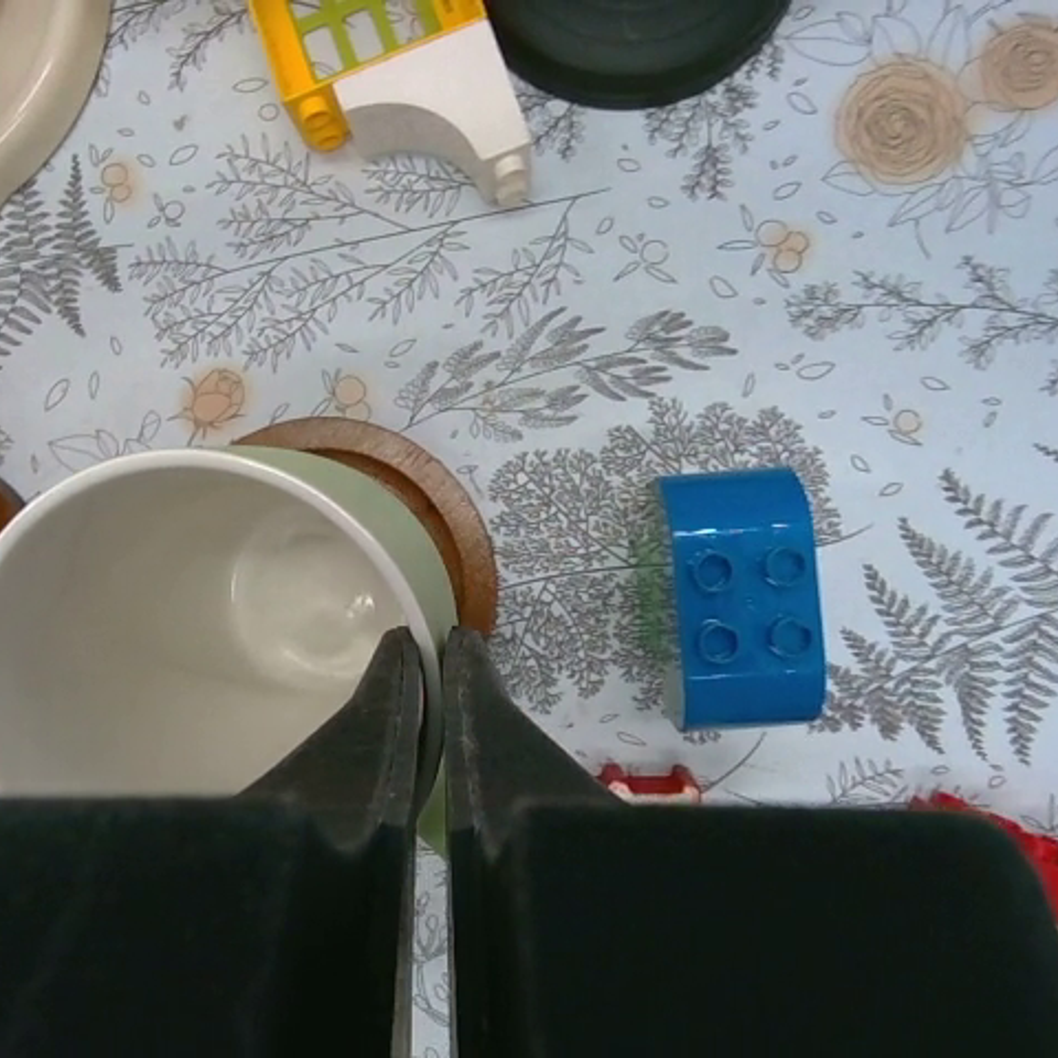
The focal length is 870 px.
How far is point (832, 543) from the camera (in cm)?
26.8
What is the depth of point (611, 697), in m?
0.273
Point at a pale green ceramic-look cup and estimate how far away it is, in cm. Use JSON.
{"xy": [175, 611], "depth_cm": 19.2}
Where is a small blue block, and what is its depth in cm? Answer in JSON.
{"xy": [739, 523], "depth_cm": 19.6}
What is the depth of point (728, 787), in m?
0.270
